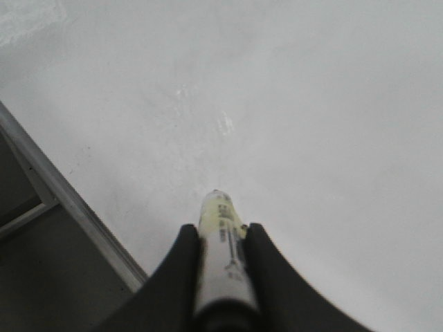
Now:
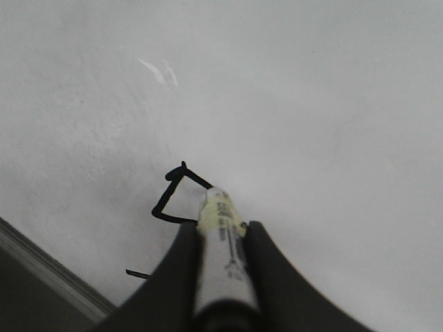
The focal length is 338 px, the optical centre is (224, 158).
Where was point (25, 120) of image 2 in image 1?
[131, 139]
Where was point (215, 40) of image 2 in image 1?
[282, 99]
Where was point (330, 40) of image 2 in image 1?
[369, 109]
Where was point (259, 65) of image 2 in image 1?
[313, 120]
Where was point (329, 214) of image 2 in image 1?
[356, 243]
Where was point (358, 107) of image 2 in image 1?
[387, 161]
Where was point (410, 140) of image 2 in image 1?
[426, 191]
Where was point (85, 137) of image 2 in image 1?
[172, 157]
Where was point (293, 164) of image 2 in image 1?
[330, 198]
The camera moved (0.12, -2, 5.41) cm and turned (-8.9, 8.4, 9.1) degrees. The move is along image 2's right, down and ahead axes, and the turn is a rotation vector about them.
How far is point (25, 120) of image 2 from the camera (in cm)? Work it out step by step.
Match in image 1: (131, 139)
Lens distortion: small
Without the rotation = (131, 139) rotated by (8.9, -8.4, -9.1) degrees = (66, 103)
Shift in x = 66 - 25 = 41 px
Pixels from centre = 66 - 224 = -158 px
Depth = (focal length * move right - pixels from centre * move ahead) / shift = (338 * 0.12 - (-158) * 5.41) / 41 = (40.56 - (-854.78)) / 41 = 895.34 / 41 = 21.8 cm
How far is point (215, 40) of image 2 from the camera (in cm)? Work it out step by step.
Match in image 1: (282, 99)
Lens distortion: small
Without the rotation = (282, 99) rotated by (8.9, -8.4, -9.1) degrees = (219, 39)
Shift in x = 219 - 215 = 4 px, too small to triangulate
Estimated depth ≈ 17.3 cm
